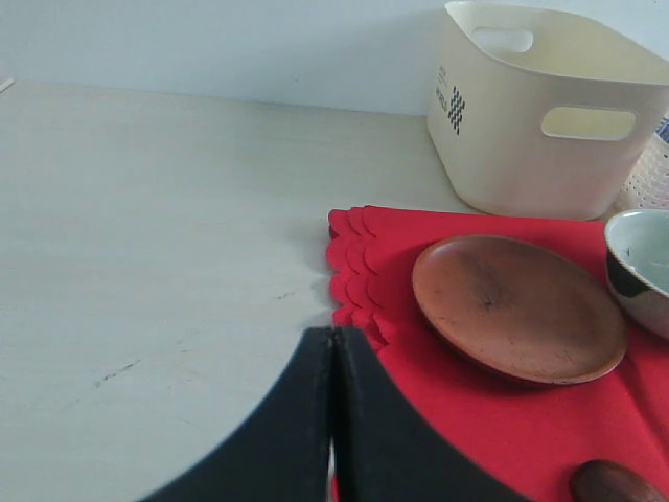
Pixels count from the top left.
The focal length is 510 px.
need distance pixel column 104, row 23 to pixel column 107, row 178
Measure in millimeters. 232 millimeters.
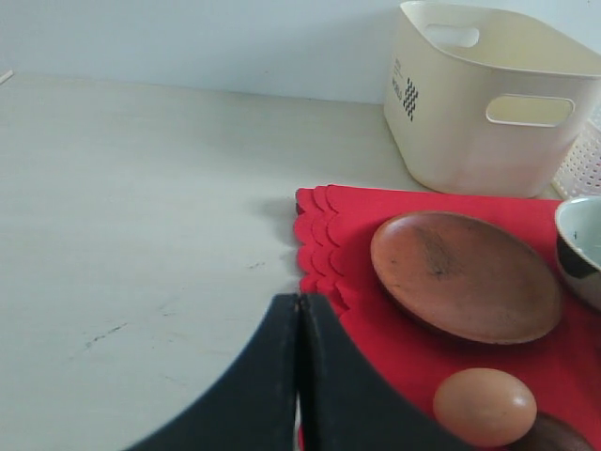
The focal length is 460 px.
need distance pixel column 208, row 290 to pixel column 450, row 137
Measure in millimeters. 270 millimeters.
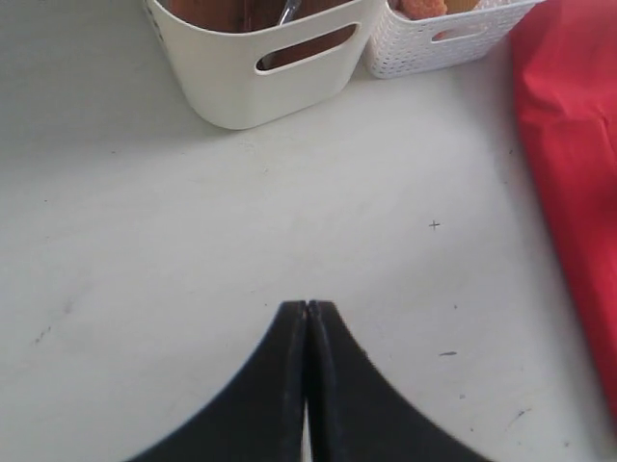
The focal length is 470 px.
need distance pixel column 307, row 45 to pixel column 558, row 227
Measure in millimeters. 264 millimeters.
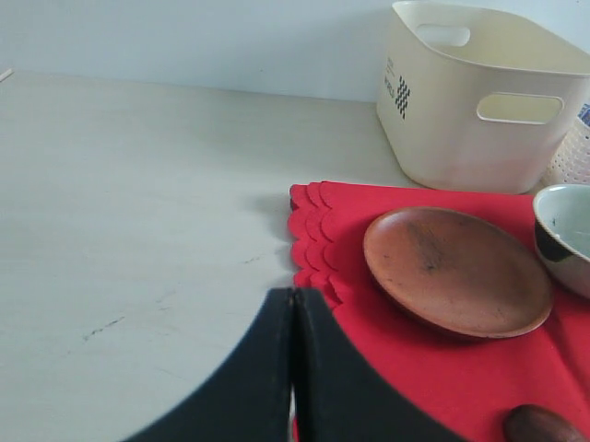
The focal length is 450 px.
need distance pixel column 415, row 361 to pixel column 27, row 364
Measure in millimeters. 245 millimeters.
